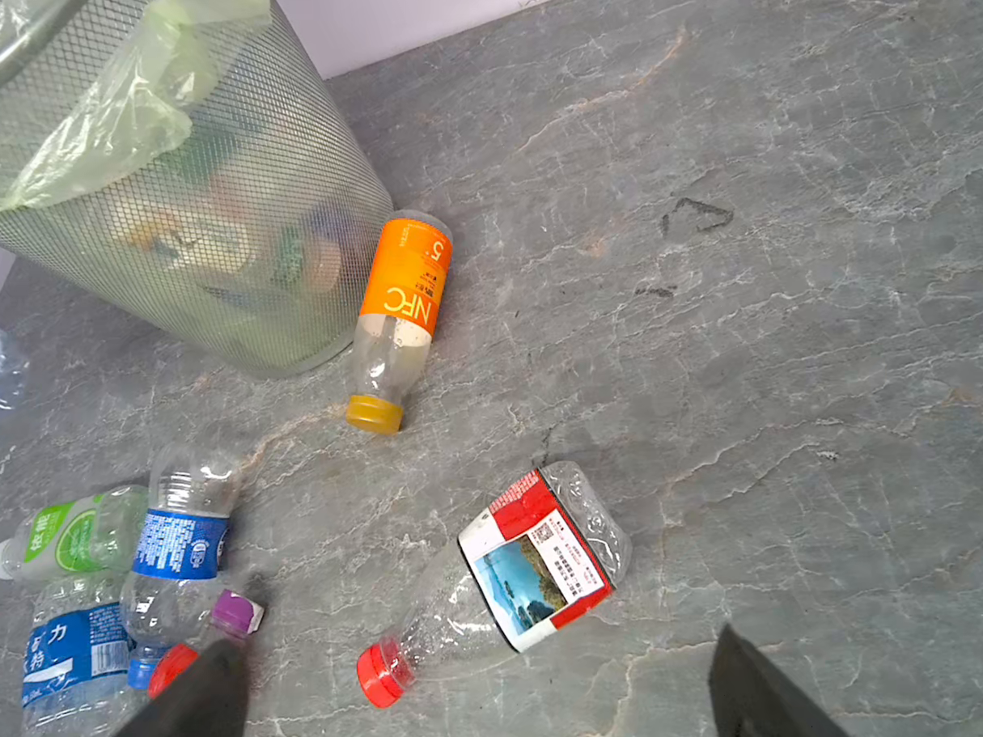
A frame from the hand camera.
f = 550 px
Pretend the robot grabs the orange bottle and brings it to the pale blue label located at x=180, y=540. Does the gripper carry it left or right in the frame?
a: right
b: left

b

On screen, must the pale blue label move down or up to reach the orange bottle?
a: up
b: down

a

